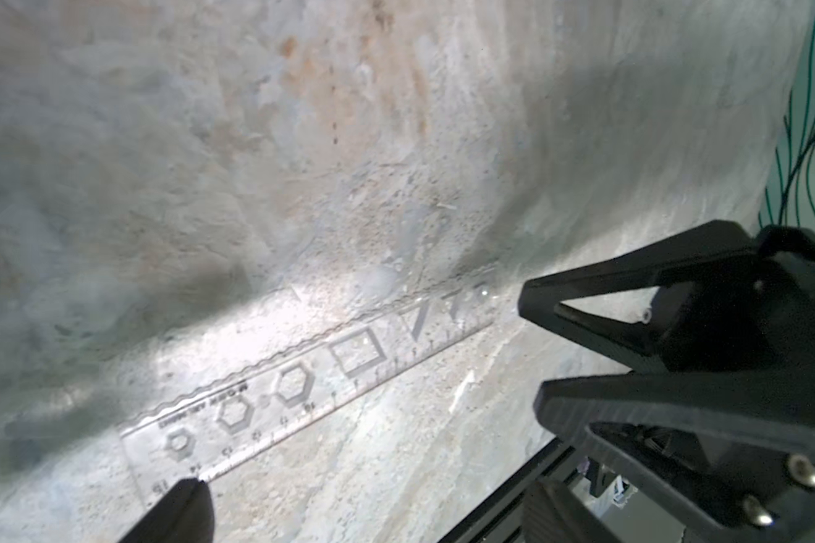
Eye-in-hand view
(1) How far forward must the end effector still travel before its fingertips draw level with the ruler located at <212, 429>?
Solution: 32 millimetres
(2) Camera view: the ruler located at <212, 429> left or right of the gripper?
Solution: left
